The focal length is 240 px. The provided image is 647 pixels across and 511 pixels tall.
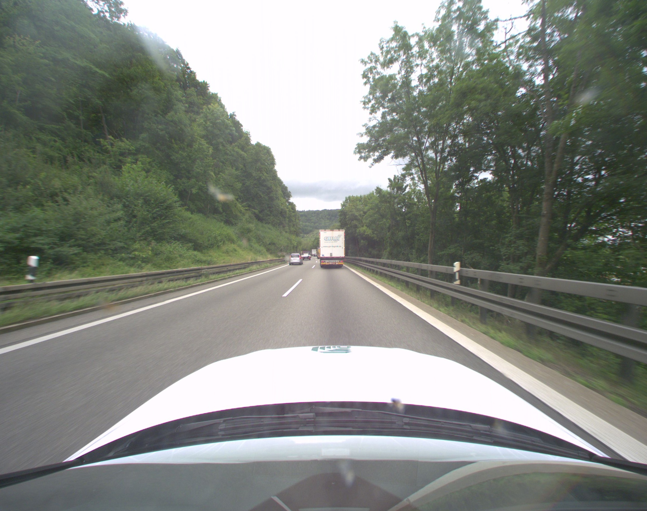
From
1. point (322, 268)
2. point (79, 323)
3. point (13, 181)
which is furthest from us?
point (322, 268)

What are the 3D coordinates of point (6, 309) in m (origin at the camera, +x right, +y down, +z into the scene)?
(-6.93, 1.17, 5.22)

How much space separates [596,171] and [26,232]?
21.0m

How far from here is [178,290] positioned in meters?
10.2

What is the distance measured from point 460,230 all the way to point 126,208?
75.7 ft

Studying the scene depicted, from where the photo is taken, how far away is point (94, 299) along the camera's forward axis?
22.8 feet

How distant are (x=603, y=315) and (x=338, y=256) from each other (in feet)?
59.0

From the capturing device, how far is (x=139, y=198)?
15235 mm

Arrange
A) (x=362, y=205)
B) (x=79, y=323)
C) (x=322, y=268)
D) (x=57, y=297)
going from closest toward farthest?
(x=79, y=323) → (x=57, y=297) → (x=322, y=268) → (x=362, y=205)

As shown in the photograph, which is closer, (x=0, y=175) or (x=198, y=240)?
(x=0, y=175)

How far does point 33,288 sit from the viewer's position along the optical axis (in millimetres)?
5743

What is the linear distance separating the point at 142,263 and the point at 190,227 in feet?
24.9

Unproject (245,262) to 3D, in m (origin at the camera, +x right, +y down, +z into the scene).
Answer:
(-7.08, 0.72, 20.76)

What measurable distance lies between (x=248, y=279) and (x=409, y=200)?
64.4ft

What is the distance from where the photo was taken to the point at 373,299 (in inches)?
307

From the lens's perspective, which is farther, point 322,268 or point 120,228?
point 322,268

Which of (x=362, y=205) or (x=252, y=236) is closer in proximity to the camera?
(x=252, y=236)

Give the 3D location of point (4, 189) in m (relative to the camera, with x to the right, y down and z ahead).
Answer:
(-14.44, -2.86, 10.81)

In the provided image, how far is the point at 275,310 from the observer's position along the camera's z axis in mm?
6433

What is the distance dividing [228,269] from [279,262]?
1737 centimetres

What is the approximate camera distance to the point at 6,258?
8.76m

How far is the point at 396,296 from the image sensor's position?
27.3 ft

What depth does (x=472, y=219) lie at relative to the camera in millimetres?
17800
